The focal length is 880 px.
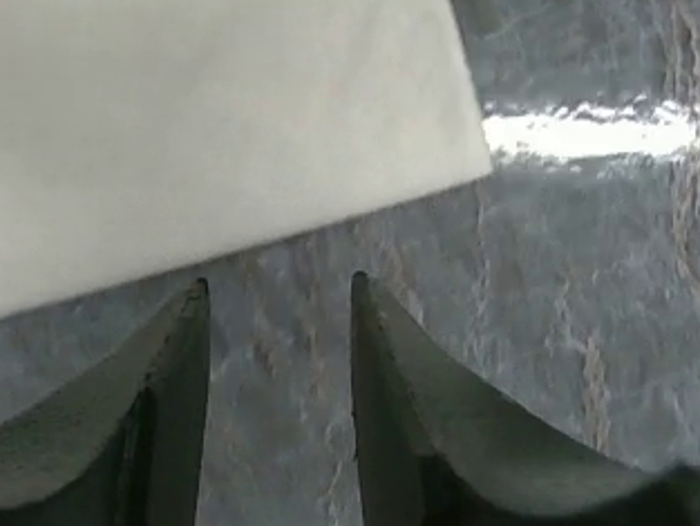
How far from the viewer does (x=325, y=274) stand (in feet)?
0.59

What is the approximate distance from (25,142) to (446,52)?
83 mm

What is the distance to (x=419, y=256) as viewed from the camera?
7.02 inches

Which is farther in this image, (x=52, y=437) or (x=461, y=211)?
(x=461, y=211)

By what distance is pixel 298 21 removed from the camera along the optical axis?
159 mm

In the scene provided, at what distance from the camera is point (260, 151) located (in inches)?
6.66

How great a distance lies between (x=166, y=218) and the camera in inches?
6.88

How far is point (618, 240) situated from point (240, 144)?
0.251 feet

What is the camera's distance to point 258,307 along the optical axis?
0.18 metres

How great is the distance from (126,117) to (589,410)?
11.3 centimetres

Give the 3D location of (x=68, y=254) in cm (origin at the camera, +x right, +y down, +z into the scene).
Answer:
(-5.8, -0.2, 17.8)

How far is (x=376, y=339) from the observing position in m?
0.12

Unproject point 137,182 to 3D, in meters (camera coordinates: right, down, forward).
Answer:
(-0.042, -0.016, 0.172)

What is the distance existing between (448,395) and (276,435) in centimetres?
10.2

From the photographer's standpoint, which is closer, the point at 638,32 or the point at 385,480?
the point at 385,480

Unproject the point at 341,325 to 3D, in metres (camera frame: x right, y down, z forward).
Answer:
(-0.002, 0.013, 0.184)

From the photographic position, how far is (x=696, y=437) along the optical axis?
0.19 metres

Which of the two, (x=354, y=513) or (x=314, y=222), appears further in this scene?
(x=354, y=513)

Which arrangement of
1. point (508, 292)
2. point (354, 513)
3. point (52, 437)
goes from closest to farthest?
point (52, 437) < point (508, 292) < point (354, 513)

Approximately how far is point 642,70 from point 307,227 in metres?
0.07

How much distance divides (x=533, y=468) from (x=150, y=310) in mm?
119

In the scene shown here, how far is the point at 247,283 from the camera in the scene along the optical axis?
0.594ft

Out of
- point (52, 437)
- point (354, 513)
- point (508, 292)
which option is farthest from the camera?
point (354, 513)
